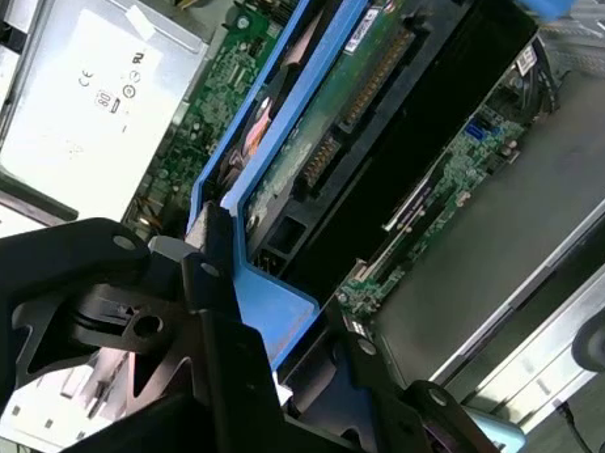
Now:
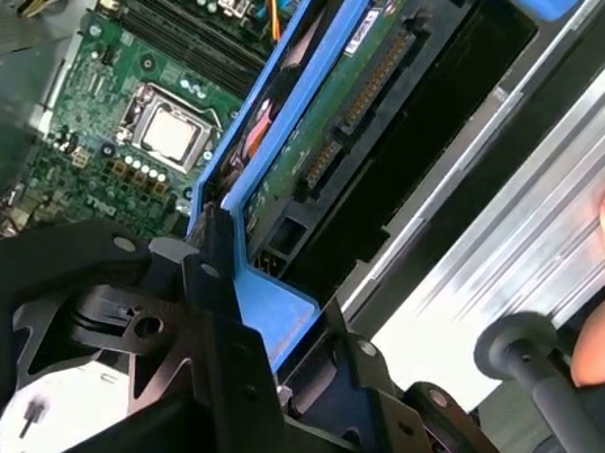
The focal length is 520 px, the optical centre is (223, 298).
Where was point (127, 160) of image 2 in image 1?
hidden
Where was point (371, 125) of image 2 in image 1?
moved
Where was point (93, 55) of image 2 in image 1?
[241, 47]
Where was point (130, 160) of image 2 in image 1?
hidden
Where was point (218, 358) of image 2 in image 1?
on the gripper
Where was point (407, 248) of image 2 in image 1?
[590, 235]
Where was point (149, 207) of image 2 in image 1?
hidden
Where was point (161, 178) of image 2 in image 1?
hidden
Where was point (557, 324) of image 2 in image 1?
out of view
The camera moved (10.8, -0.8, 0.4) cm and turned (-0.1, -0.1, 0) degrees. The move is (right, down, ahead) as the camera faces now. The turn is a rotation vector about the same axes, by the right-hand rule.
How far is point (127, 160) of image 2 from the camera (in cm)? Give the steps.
Match in image 1: hidden, so can't triangulate
Depth by eye ~ 41.6 cm
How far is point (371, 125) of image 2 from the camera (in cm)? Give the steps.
Match in image 1: it moved, so can't triangulate
Depth by eye ~ 12.3 cm
